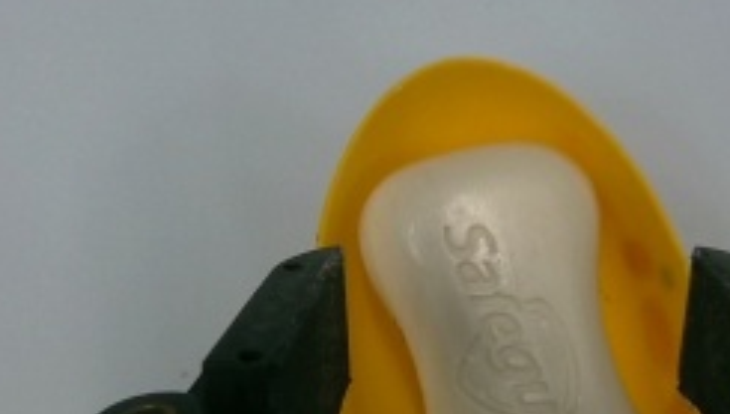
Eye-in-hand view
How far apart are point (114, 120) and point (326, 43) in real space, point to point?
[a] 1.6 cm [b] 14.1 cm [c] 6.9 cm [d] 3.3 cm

c

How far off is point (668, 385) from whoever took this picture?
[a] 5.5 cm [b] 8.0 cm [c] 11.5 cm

c

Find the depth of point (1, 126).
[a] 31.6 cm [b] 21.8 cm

b

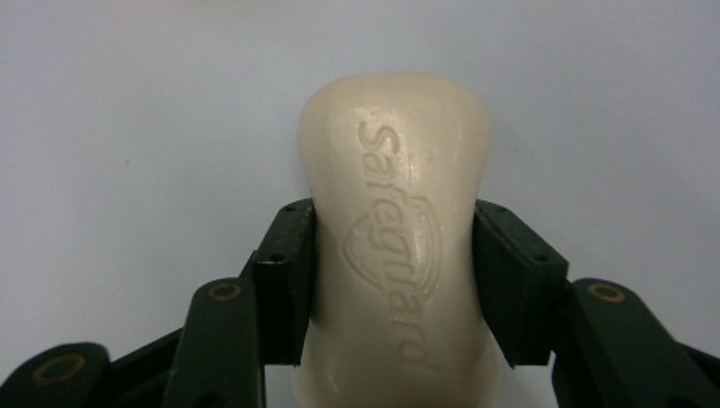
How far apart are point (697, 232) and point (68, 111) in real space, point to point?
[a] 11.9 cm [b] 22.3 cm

b

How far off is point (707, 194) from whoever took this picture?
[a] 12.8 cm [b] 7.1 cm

a

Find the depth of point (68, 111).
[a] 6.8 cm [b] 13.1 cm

b

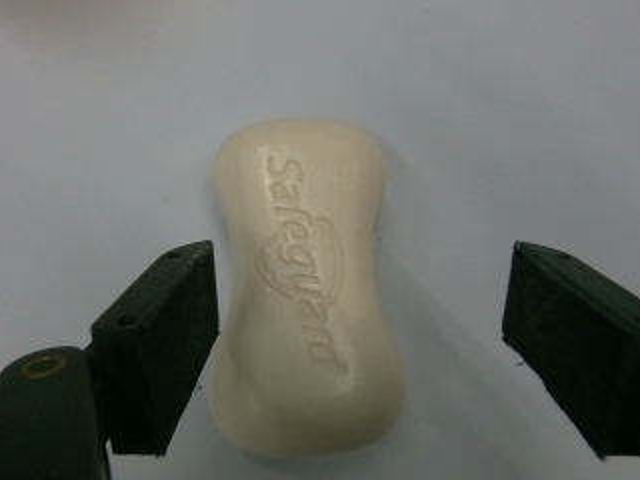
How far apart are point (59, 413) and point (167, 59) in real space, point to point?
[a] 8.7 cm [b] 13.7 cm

b

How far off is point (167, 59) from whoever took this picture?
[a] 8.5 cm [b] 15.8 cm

b

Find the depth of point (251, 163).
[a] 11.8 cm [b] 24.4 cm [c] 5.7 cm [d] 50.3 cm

a

